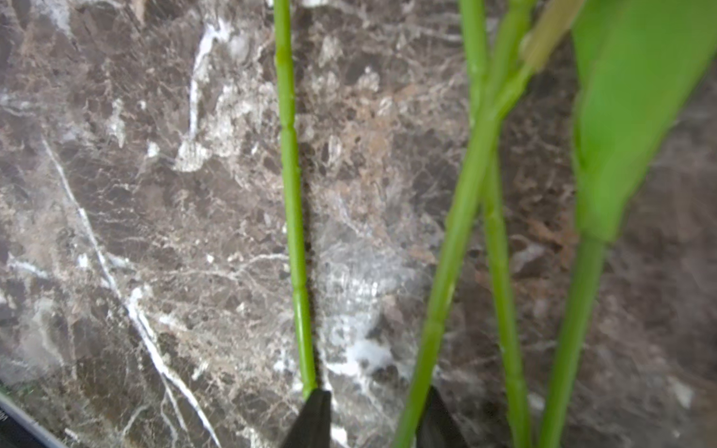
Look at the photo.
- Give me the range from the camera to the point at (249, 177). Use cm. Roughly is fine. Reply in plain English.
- Along the camera's viewing axis, the point at (249, 177) is 12cm out.
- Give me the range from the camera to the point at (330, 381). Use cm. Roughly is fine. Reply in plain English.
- Along the camera's viewing axis, the point at (330, 381) is 12cm out.
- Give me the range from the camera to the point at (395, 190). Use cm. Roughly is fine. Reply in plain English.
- Along the camera's viewing axis, the point at (395, 190) is 10cm out.
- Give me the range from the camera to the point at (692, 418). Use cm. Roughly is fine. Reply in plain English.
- Along the camera's viewing axis, the point at (692, 418) is 8cm out.
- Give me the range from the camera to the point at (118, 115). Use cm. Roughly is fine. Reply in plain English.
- Along the camera's viewing axis, the point at (118, 115) is 15cm out.
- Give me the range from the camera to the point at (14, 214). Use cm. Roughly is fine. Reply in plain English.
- Along the camera's viewing axis, the point at (14, 214) is 20cm out.
